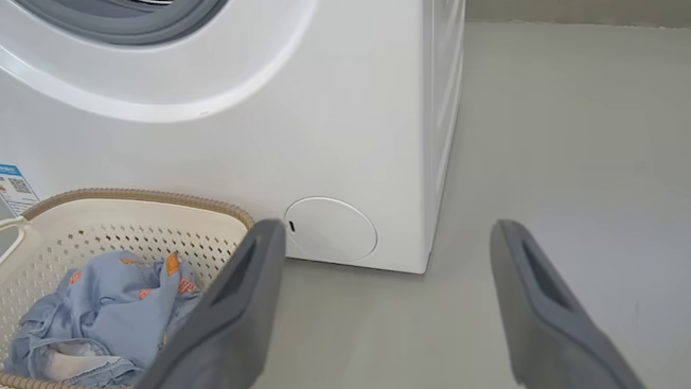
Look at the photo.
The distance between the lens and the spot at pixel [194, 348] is 2.8 inches.
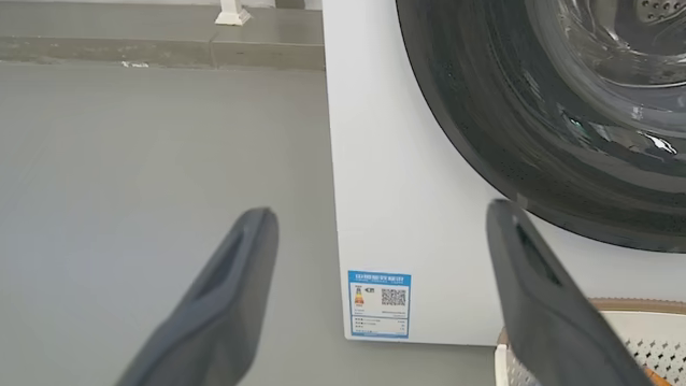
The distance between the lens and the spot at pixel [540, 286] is 3.1 inches.
